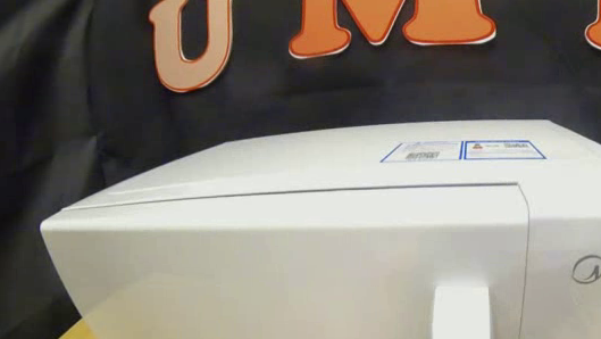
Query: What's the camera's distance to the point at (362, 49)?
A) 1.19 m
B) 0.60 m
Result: B)
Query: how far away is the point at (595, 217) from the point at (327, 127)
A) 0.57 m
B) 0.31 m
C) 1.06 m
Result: A)
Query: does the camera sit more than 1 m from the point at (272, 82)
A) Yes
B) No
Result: B)
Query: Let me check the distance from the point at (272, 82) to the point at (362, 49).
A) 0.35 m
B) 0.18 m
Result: B)
